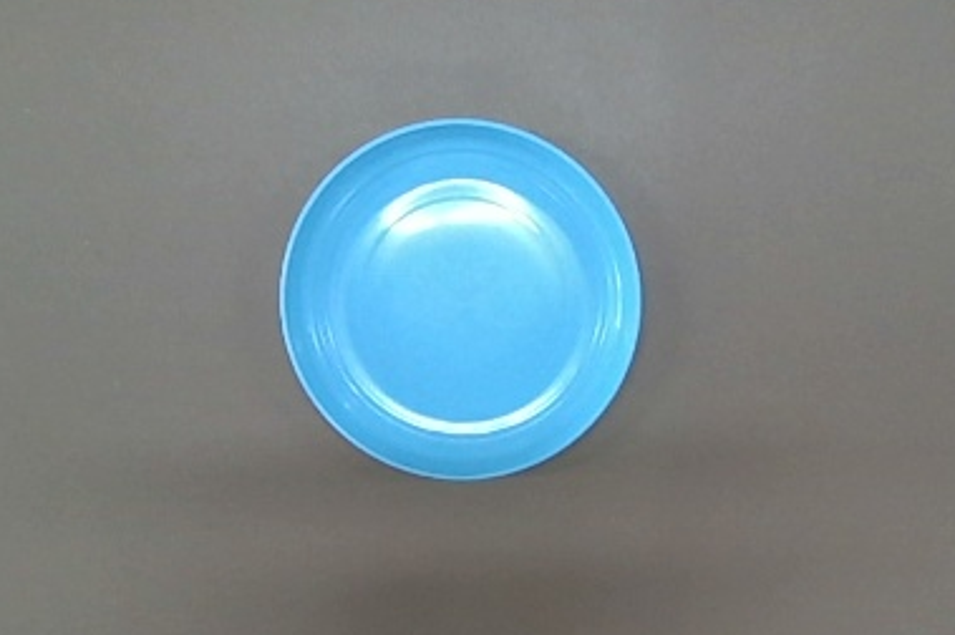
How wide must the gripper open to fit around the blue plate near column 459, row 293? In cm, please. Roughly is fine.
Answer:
20 centimeters.
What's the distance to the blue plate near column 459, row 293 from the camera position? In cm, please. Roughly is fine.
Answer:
55 centimeters.
